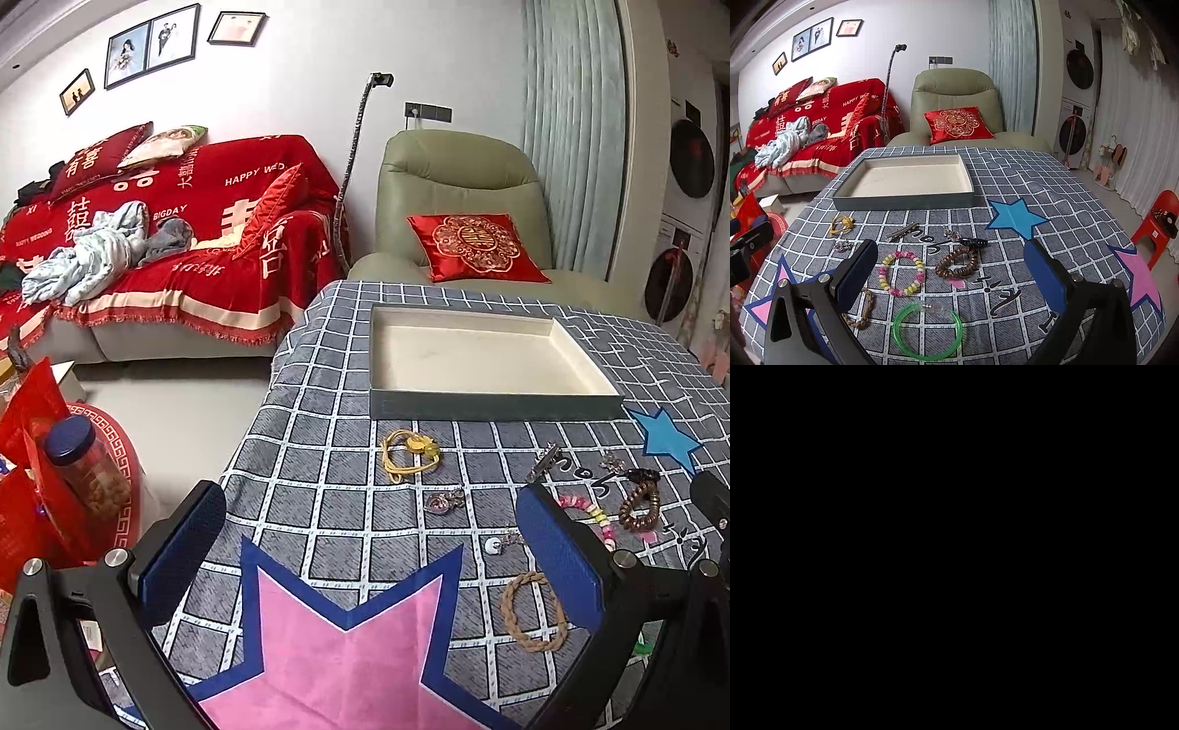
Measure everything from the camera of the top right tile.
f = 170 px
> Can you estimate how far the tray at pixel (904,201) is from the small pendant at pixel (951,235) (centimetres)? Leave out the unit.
10.8
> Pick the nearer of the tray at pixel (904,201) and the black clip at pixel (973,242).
black clip
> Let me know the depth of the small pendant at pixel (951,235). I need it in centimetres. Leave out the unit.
27.1
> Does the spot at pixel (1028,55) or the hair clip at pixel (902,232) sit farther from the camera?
spot at pixel (1028,55)
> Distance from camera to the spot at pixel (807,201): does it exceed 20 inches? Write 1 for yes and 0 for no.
1
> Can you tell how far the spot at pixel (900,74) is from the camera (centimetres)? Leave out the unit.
147.9
